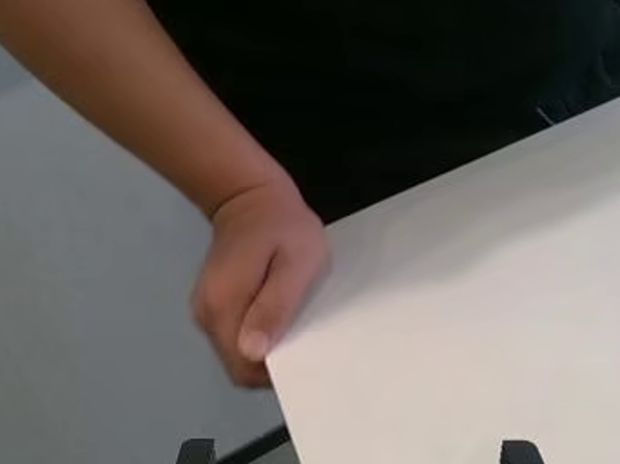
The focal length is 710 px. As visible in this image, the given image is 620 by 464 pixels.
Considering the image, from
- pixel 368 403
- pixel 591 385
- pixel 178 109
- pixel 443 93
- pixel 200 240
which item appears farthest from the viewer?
pixel 200 240

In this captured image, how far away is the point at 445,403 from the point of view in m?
0.28

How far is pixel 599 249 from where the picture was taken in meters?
0.34

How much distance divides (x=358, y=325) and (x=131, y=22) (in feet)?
0.72

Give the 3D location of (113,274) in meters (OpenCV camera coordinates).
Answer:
(-0.352, 0.077, 1.273)

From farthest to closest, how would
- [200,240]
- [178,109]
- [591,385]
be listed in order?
[200,240] → [178,109] → [591,385]

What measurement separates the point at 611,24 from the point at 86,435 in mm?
1197

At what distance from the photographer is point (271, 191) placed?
42.4 centimetres

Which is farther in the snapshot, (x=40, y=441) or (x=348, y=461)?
(x=40, y=441)

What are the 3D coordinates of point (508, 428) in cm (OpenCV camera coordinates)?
(7.4, 7.3, 26.0)

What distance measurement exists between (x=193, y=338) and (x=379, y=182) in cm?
90.6

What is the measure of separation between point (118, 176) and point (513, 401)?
1.03 m

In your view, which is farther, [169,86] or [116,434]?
[116,434]

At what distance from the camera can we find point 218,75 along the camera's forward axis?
20.26 inches

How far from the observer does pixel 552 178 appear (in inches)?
16.88

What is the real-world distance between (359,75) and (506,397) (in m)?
0.28

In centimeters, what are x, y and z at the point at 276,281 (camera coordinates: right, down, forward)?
(-1.8, 2.7, 38.3)

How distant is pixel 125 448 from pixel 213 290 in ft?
3.81

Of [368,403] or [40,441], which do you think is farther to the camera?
[40,441]

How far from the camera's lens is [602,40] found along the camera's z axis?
0.56m

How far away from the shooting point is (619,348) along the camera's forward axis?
0.27 metres

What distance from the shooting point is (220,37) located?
0.49 meters

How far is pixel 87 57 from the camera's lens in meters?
0.41
